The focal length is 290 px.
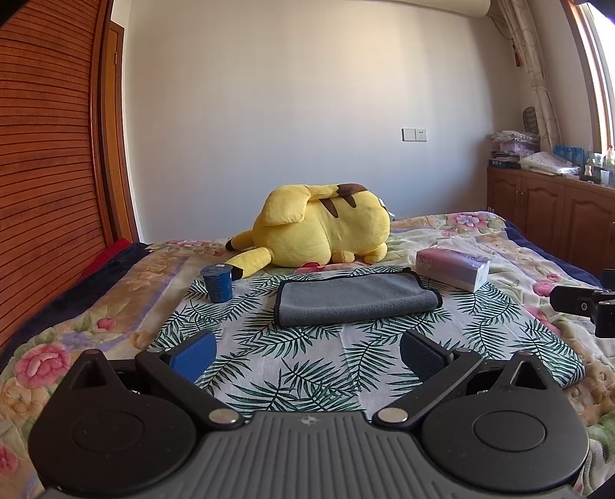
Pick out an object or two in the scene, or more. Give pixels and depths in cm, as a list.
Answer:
- grey towel (358, 294): 53.4 cm
- bed (115, 307): 53.2 cm

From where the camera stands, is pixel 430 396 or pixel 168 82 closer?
pixel 430 396

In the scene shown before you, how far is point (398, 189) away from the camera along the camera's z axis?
1739 millimetres

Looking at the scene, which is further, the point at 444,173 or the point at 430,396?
the point at 444,173

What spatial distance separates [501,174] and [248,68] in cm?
175.7

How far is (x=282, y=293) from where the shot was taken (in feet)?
1.831

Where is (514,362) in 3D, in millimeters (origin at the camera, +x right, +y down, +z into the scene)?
(70, 33, 76)

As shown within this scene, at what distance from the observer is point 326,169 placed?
5.535ft

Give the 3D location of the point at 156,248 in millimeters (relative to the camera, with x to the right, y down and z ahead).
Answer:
(-543, -63, 907)

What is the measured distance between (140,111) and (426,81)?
1.906 meters

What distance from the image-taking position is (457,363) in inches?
3.27

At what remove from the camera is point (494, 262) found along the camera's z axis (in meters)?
0.682

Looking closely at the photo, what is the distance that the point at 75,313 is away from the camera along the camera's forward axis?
461mm

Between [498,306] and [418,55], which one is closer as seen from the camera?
[498,306]

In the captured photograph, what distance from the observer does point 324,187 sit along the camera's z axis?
76.7cm

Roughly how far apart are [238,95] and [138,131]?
0.729 meters

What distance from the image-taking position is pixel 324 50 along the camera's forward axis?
1.405 meters

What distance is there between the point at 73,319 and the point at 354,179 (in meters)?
1.625
